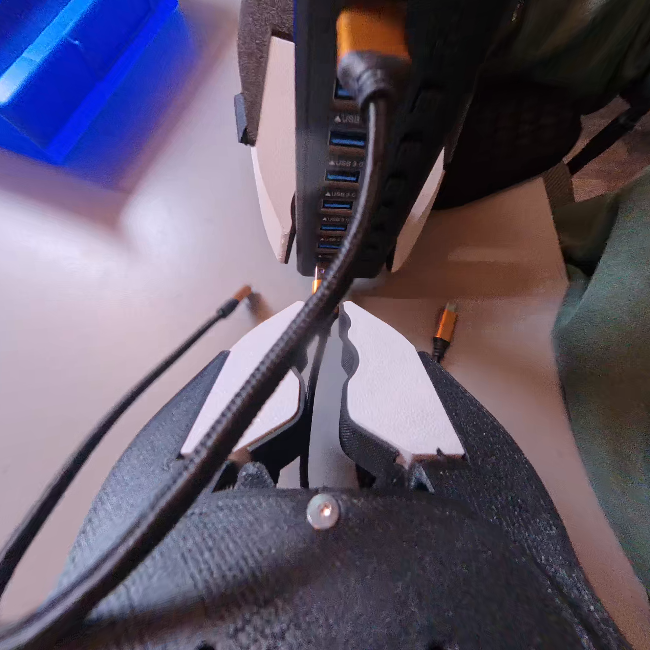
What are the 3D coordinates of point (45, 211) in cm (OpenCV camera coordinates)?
(-19.0, -7.7, 18.6)

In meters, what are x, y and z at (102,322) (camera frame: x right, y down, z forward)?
(-0.139, -0.002, 0.171)

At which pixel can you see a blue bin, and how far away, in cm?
[70, 70], 16.6 cm

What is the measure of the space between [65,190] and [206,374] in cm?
21.1

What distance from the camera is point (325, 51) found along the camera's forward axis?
6.8cm

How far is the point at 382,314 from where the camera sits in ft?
0.610

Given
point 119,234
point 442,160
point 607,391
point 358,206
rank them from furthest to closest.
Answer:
point 119,234 → point 607,391 → point 442,160 → point 358,206

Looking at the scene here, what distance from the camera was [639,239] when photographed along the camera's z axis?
159 millimetres

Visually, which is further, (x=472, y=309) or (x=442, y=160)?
(x=472, y=309)

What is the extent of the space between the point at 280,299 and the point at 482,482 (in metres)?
0.149

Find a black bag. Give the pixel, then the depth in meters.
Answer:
(510, 141), 0.206 meters

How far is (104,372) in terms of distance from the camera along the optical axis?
0.536 feet

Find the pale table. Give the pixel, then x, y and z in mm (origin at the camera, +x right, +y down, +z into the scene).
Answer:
[105,316], at (-138, -5, 172)

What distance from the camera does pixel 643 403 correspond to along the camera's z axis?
5.81 inches

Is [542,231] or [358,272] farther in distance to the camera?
[542,231]

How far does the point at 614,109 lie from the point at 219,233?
1.574 metres

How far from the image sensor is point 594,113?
1.052 m

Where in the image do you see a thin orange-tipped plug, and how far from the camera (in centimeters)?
[242, 292], 17.9 centimeters

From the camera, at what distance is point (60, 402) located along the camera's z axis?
0.157 m

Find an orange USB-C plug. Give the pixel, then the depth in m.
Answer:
(445,322), 0.181 m

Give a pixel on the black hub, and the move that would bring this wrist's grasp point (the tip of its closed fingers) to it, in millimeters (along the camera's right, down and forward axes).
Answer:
[313, 197], offset (-4, -41, -37)

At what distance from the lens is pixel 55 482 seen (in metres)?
0.147

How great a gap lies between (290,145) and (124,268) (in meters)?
0.137
